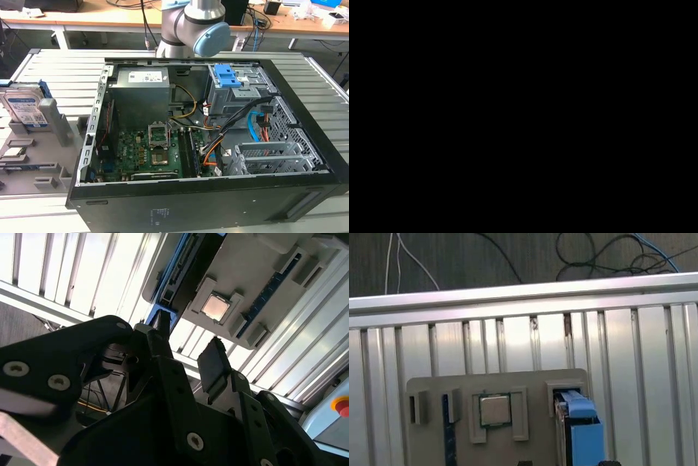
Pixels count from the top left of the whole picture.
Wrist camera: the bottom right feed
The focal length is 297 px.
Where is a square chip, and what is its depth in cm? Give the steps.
Pixel: (494, 412)
Endpoints: (494, 395), (496, 426)
Apparent size = √((496 - 494)² + (426 - 395)²) = 31 px
Physical size ≈ 3.4 cm
Distance = focal length × physical size / apparent size = 297 × 3.4 / 31 = 32.6 cm
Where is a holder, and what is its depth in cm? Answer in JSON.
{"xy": [536, 383], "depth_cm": 33.8}
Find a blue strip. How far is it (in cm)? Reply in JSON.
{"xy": [447, 439], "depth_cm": 31.5}
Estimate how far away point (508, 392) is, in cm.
33.5
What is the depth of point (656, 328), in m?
0.35
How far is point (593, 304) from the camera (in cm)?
35.1
